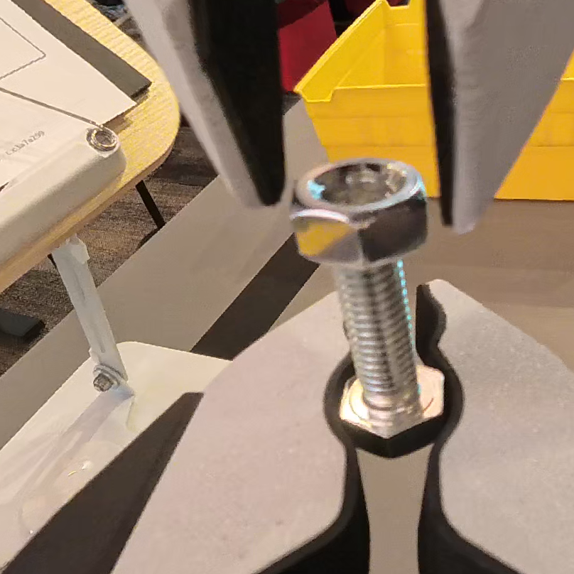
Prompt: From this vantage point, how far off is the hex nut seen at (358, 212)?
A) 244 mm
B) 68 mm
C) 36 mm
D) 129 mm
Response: B)

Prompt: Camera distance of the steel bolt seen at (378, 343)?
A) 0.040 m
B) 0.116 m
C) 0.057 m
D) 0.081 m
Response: D)

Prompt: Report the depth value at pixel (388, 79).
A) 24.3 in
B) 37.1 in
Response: A)

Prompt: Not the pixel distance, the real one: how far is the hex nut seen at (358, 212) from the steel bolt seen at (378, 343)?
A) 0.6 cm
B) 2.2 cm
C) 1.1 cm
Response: B)

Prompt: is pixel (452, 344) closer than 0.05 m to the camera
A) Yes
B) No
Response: B)

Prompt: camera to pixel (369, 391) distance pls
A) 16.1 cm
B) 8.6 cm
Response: B)

